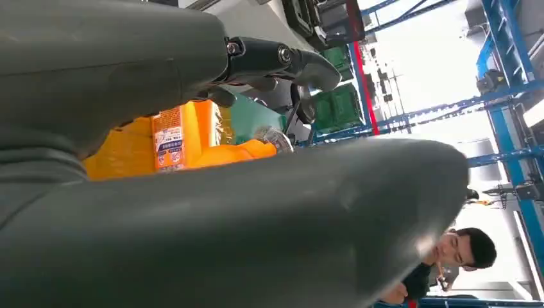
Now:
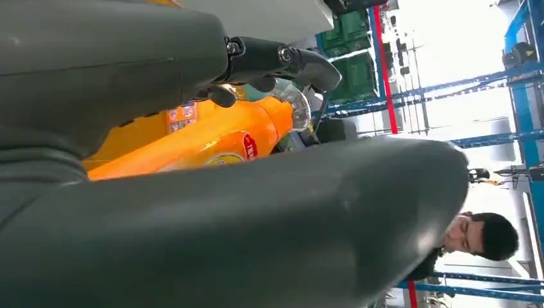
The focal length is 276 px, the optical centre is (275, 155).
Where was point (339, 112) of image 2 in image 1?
[327, 141]
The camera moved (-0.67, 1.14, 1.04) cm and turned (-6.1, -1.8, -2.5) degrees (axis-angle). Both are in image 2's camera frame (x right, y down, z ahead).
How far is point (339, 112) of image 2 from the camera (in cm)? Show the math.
In image 1: (327, 141)
Lens distortion: small
Without the rotation = (327, 141) rotated by (6.1, 1.8, 2.5) degrees = (338, 114)
Shift in y = 114 - 112 = 2 px, too small to triangulate
Estimated depth: about 243.4 cm
